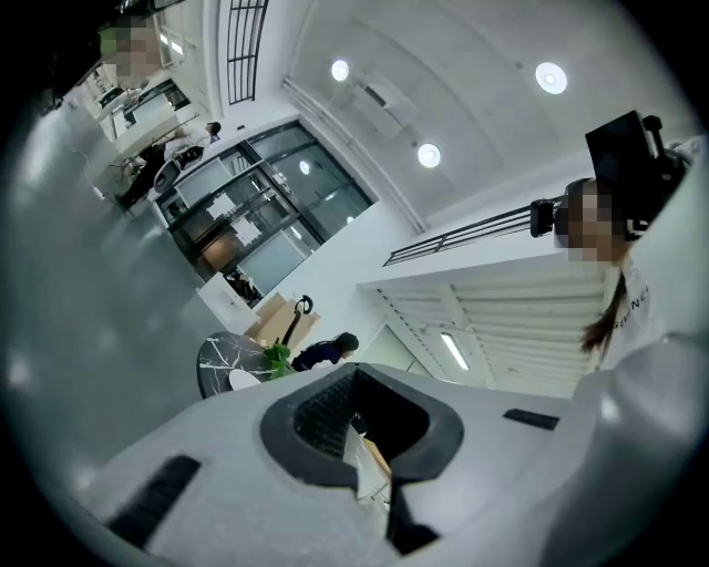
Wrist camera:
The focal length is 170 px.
**Question:** Is point x=368, y=145 at less than 2.9 m from the camera? (yes/no)
**Answer:** no

**Question:** How far into the scene is point x=237, y=205, counting from the camera?
**Answer:** about 3.10 m

**Question:** What distance separates point x=314, y=251 from point x=237, y=205?
**Answer:** about 2.07 m

**Question:** If I drew a straight line from point x=223, y=235 to point x=373, y=162, how long would it be?
**Answer:** about 3.97 m

**Question:** Give me the range from the camera to point x=276, y=156.
**Answer:** about 3.48 m

**Question:** Depth of point x=373, y=162 minus depth of point x=223, y=235?
**Answer:** about 0.77 m

**Question:** Please compute the straight-line distance between point x=276, y=156 and point x=368, y=145.
**Answer:** about 2.43 m

**Question:** So how far away from us is point x=399, y=275 in this picture?
**Answer:** about 2.62 m

